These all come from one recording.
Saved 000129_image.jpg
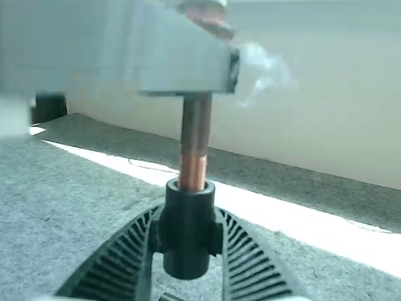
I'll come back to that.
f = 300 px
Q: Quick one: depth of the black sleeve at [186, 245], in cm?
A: Around 11.5 centimeters.
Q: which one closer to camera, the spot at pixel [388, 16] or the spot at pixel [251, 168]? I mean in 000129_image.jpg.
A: The spot at pixel [388, 16], it seems.
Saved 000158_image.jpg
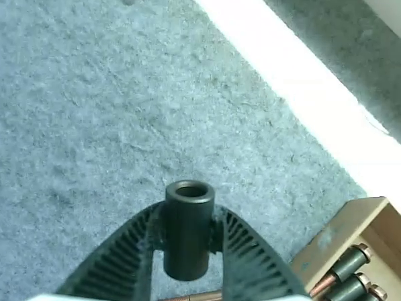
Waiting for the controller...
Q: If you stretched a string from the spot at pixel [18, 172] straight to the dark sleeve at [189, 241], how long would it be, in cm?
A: It's about 21.8 centimeters.
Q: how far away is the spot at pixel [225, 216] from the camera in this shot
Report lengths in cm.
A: 11.6 centimeters from the camera.
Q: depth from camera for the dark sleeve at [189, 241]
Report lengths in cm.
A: 11.3 centimeters.
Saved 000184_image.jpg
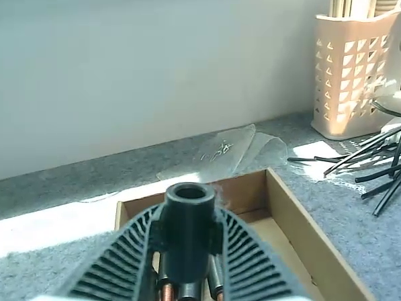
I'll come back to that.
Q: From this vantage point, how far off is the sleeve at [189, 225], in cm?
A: I'd estimate 11.1 centimeters.
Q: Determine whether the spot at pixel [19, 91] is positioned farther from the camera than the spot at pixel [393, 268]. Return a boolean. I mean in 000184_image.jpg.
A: True
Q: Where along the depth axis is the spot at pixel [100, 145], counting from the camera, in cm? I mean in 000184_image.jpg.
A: It's roughly 47.4 centimeters from the lens.
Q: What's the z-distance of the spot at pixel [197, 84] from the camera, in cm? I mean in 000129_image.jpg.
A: Roughly 8.8 centimeters from the viewpoint.
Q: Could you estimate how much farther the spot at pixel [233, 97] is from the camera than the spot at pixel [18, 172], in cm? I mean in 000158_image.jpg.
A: Depth difference is 5.2 centimeters.
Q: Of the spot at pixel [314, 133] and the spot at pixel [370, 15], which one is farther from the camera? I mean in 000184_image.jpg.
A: The spot at pixel [314, 133] lies farther out.
